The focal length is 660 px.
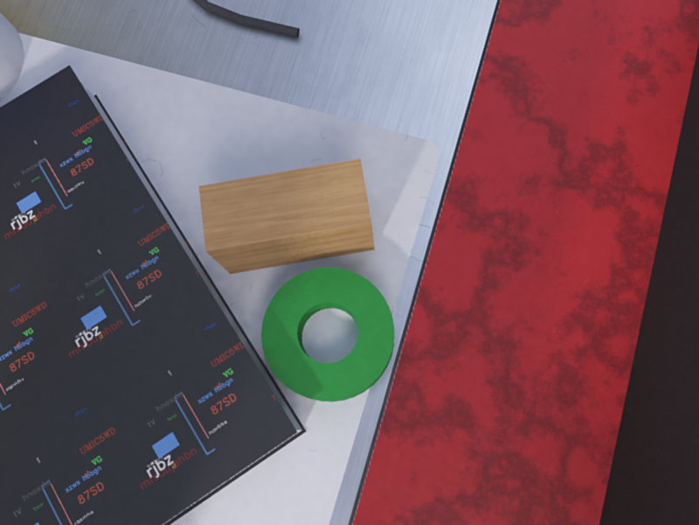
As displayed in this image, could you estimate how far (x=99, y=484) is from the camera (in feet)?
1.053

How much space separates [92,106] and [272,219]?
0.130m

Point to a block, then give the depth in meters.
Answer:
(287, 217), 0.330 meters

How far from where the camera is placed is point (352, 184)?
0.332 meters

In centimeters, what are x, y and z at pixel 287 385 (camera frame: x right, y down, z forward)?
(-3.2, 6.4, 34.3)

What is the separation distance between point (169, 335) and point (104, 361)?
0.116ft

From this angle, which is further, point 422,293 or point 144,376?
point 422,293

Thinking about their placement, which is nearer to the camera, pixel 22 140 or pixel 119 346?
pixel 119 346

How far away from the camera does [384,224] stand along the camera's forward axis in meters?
0.380

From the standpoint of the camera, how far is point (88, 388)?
0.332 metres

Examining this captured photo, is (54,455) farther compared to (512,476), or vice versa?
(512,476)

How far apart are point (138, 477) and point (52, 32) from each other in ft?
0.937

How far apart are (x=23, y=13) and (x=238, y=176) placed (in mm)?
187

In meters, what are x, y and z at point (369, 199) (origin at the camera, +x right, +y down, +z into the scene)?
(0.011, -0.037, 0.384)

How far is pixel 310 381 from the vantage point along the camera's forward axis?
0.343m

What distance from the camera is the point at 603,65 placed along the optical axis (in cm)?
114.2

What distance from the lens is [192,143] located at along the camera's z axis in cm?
39.9

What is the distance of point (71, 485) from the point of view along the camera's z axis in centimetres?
32.2
